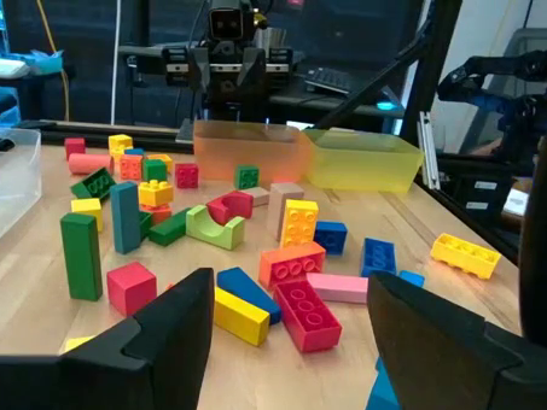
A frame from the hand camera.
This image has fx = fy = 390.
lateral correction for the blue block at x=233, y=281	left
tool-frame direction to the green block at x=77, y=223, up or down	down
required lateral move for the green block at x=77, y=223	left
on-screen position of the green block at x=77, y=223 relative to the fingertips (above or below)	above
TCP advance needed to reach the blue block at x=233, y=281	22 centimeters
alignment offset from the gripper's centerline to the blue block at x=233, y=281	left 2 centimeters, down 12 centimeters
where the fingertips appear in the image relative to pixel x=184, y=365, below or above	above
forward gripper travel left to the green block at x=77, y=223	19 centimeters
